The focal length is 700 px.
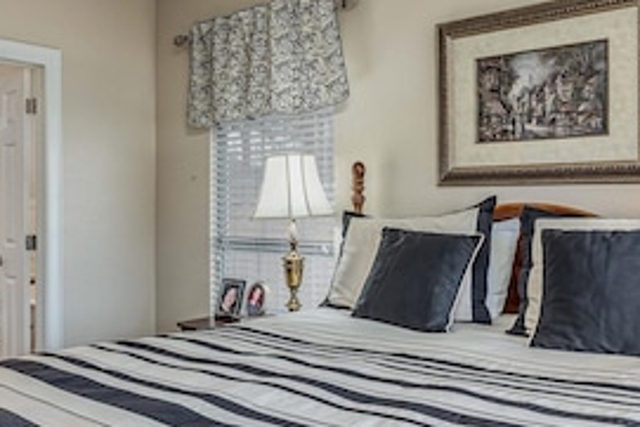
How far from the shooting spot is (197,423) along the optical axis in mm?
1379

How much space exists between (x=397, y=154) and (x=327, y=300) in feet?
2.71

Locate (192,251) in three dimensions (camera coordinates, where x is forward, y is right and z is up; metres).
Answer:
(4.34, -0.81, -0.24)

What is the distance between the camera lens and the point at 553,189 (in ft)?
9.84

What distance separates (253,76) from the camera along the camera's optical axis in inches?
154

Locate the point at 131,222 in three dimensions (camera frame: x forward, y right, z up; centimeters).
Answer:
(442, -123, -6)

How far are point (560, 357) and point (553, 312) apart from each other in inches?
7.5

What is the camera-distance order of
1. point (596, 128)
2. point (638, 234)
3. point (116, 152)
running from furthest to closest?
point (116, 152) → point (596, 128) → point (638, 234)

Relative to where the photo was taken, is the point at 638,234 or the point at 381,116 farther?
the point at 381,116

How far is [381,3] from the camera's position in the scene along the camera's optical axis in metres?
3.50

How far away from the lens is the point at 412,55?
341 centimetres

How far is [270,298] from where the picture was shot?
3.95 m

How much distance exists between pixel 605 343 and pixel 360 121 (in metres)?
1.77

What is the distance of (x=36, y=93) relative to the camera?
3987 millimetres

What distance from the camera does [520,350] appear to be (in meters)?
2.22

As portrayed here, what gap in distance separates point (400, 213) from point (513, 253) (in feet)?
2.39

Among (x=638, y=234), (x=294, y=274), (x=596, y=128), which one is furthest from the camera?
(x=294, y=274)

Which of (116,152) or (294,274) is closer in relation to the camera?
(294,274)

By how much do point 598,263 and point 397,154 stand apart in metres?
1.33

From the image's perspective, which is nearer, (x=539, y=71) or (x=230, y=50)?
(x=539, y=71)

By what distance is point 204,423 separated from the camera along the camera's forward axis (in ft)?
4.53

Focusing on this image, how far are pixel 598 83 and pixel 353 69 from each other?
1170mm

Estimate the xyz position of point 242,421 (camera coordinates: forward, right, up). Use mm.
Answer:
(1394, -161, -415)
